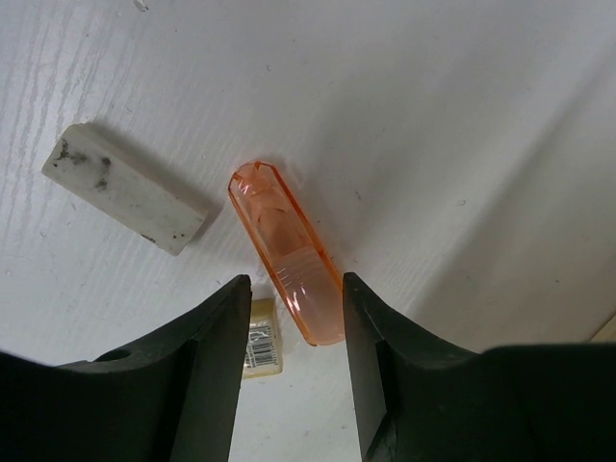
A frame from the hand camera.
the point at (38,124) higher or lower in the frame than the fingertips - higher
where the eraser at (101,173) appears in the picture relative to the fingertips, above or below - above
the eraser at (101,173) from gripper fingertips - 8.0 centimeters
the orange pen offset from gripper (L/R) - right by 0.3 centimeters
